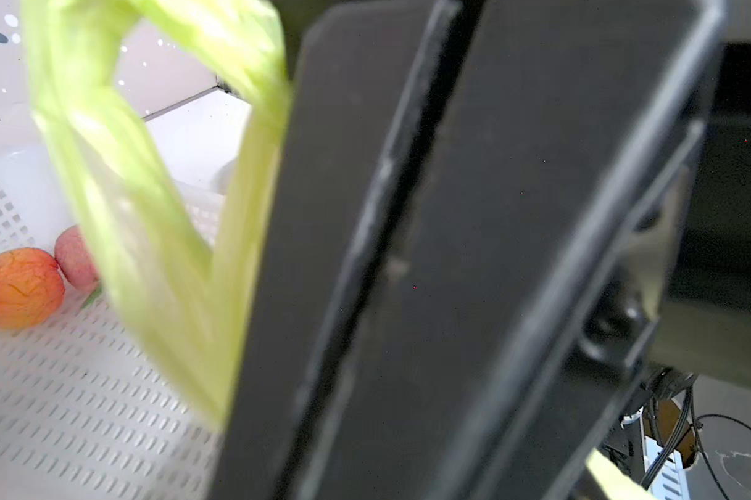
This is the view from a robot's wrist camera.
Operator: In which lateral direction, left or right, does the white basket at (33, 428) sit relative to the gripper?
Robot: left
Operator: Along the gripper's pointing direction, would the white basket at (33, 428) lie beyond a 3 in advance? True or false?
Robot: true
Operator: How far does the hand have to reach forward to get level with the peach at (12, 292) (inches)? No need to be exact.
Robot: 8 in
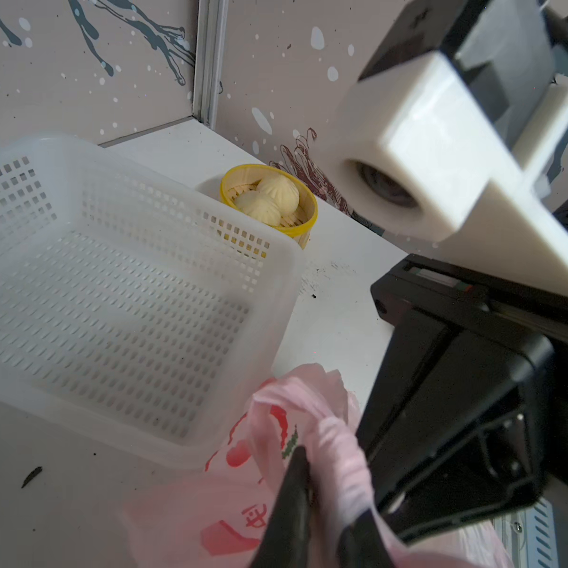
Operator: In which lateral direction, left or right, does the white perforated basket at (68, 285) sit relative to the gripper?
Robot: left
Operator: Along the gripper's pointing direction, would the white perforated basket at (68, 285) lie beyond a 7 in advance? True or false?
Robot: true
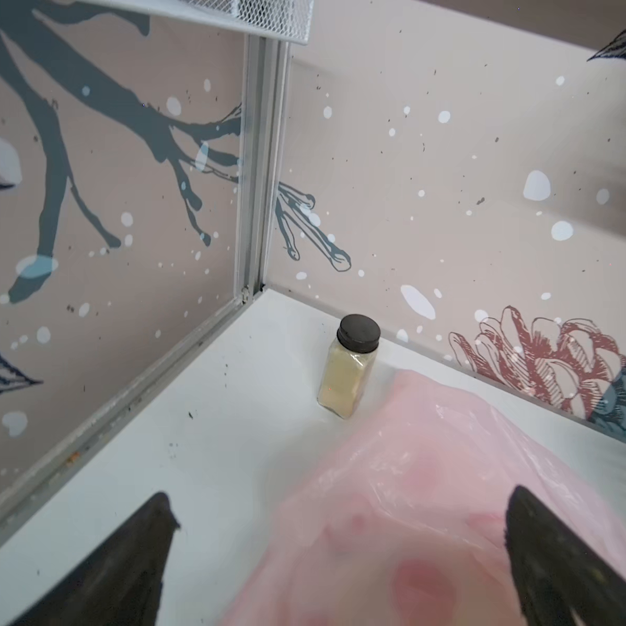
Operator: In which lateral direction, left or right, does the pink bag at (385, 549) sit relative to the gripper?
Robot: right
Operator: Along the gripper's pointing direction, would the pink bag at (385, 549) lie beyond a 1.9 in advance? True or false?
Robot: true
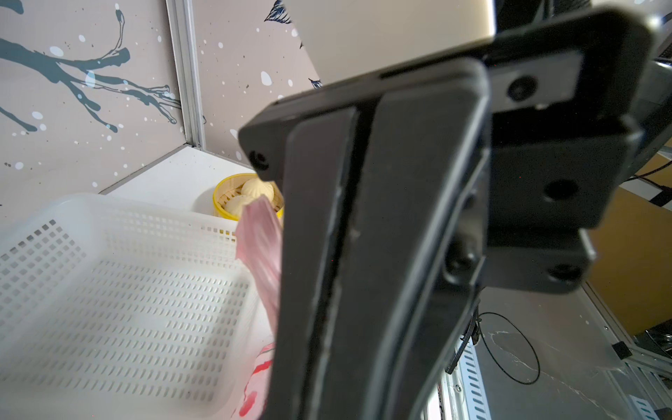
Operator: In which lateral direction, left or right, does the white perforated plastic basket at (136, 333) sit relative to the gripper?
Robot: left
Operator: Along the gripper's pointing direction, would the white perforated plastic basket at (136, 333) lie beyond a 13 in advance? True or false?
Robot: false
